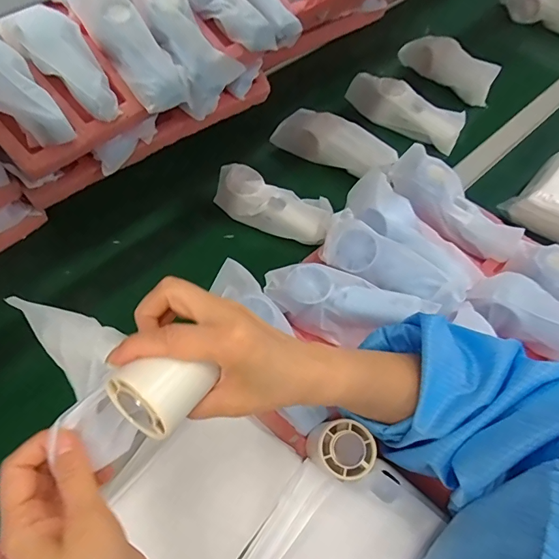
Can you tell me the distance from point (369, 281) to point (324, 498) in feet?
0.810

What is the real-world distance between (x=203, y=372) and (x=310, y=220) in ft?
1.236

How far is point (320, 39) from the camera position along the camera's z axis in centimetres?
98.0

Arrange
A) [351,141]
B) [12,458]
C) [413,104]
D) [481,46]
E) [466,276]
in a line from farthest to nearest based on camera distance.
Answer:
1. [481,46]
2. [413,104]
3. [351,141]
4. [466,276]
5. [12,458]

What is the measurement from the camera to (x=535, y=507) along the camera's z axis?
26.2 cm

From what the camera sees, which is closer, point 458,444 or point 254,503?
point 458,444

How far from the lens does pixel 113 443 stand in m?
0.268

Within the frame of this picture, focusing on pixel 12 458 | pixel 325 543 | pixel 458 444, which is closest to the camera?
pixel 12 458

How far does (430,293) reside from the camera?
1.674ft

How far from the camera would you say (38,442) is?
0.249 m

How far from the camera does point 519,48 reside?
1.046 metres

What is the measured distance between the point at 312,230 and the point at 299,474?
0.325 m

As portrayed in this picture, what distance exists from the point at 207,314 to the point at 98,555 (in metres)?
0.148

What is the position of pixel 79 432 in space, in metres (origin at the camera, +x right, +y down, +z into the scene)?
(-0.129, 0.098, 0.258)

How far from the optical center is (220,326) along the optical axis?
10.34 inches

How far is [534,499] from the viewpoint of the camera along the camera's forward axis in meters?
0.265

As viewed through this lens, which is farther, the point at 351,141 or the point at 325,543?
the point at 351,141

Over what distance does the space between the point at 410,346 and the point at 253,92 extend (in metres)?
0.505

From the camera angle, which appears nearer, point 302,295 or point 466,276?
point 302,295

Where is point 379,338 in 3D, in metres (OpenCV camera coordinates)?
(0.101, 0.062, 0.442)

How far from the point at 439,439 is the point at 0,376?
1.868 feet

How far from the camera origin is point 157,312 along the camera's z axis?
276 millimetres

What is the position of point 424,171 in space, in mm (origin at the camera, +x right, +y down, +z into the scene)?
(191, -142, 597)
